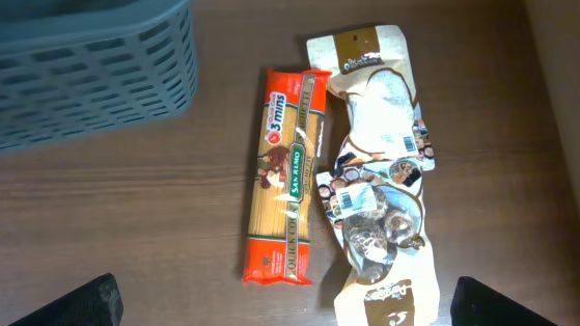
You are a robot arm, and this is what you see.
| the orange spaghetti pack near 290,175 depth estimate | 17.6 inches |
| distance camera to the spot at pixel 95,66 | 10.6 inches |
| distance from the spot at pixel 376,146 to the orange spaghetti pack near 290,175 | 5.3 inches |
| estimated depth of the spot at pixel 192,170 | 18.5 inches |
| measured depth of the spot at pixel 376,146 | 19.1 inches |
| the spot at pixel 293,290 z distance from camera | 17.8 inches |
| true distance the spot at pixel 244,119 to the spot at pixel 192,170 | 4.1 inches |
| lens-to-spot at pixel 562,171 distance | 21.3 inches |
